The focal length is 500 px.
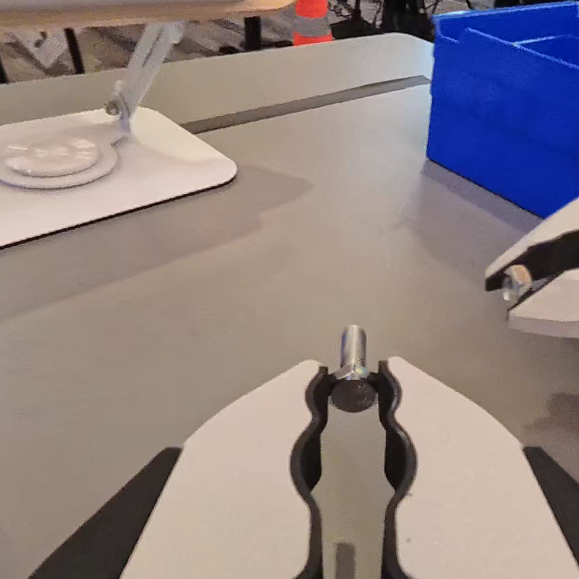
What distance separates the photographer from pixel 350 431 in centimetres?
22.3

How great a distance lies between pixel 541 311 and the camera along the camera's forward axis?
0.505 feet

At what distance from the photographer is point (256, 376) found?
25.3 centimetres

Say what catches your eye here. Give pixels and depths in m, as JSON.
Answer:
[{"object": "white stand", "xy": [41, 181], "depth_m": 0.392}, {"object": "bolt", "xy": [352, 354], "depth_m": 0.139}]

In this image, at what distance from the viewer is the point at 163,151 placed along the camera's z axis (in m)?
0.45

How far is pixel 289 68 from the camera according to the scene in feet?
2.18

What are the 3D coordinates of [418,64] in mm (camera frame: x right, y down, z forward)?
(175, -275, 706)

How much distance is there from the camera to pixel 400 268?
33.3 cm

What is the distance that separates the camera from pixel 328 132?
0.52 meters

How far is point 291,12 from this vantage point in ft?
13.60

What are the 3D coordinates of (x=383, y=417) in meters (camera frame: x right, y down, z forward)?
(0.022, 0.031, 0.112)
